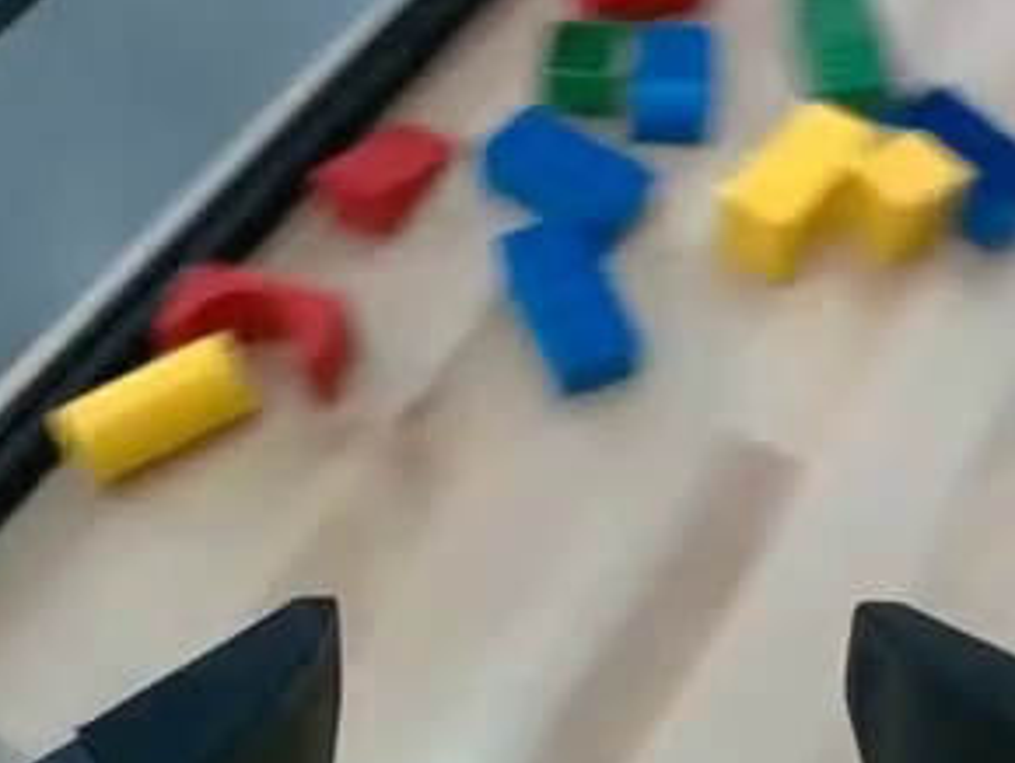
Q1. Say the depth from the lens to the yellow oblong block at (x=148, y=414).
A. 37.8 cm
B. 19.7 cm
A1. A.

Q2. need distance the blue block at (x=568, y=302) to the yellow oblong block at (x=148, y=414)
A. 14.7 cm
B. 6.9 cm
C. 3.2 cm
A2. A.

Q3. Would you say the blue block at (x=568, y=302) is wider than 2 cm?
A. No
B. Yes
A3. B.

